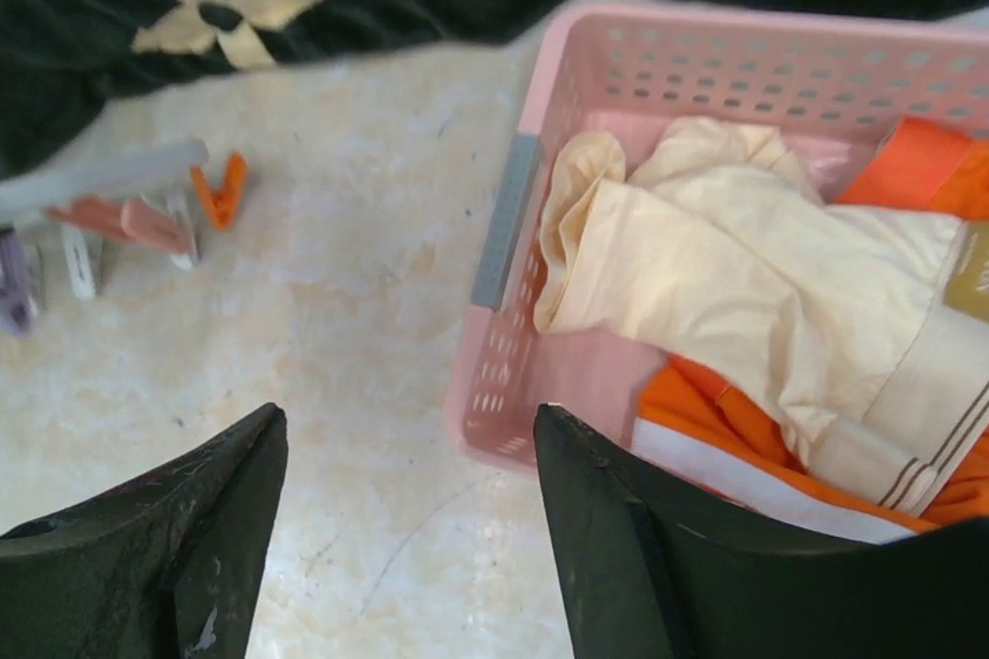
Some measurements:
Pick the one farther from the gripper's fingertips: the pink basket at (640, 65) or the small orange clip at (220, 199)? Answer: The small orange clip.
Camera directions only: what left/right, up/down and forward/back move takes the bright orange cloth at (940, 172) to the pink basket at (640, 65)? (Unit: cm) Answer: Left: 12.3 cm, then up: 5.9 cm, then forward: 2.8 cm.
